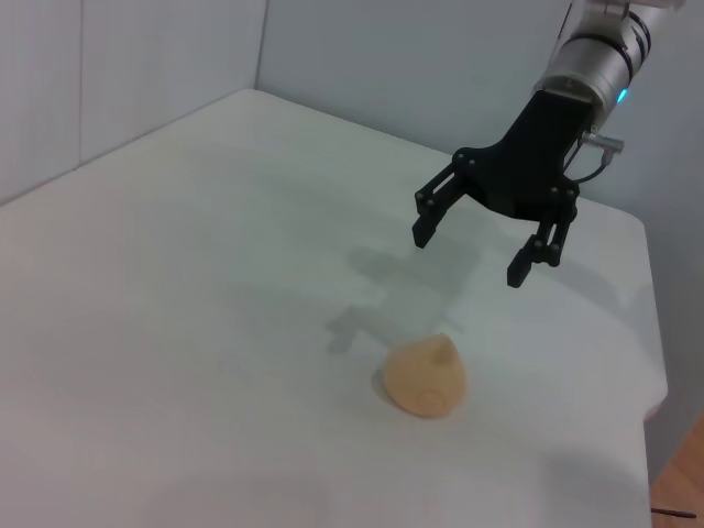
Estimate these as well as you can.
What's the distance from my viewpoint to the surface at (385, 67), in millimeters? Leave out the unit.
910
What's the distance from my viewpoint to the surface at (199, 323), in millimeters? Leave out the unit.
504
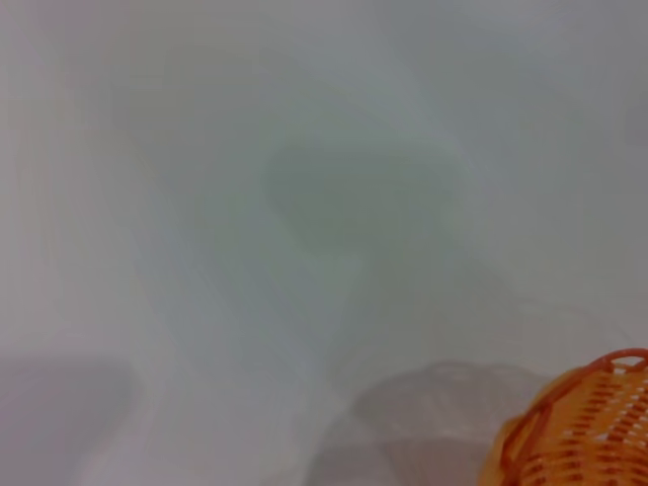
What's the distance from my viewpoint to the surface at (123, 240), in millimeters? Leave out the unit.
263
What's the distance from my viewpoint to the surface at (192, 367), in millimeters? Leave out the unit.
251
